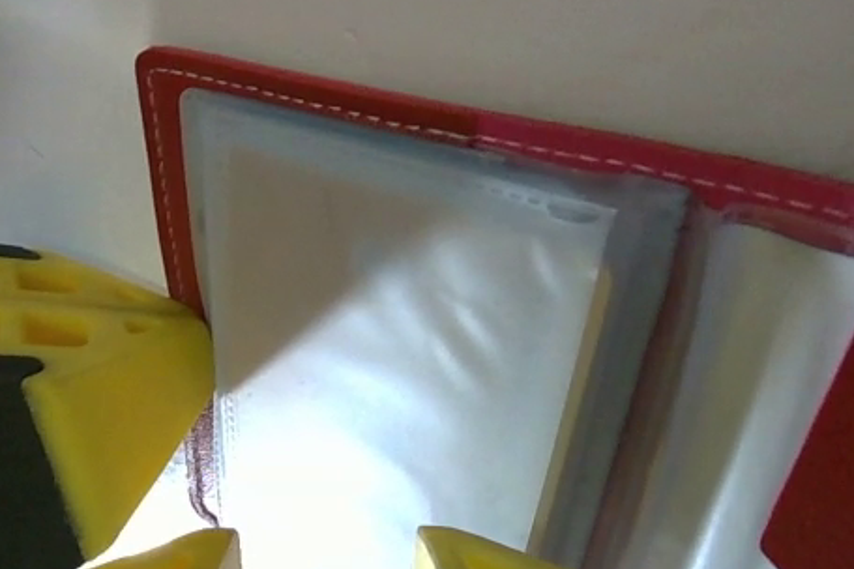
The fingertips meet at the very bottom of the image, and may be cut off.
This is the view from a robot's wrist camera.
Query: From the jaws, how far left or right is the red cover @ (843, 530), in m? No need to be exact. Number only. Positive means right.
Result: +0.05
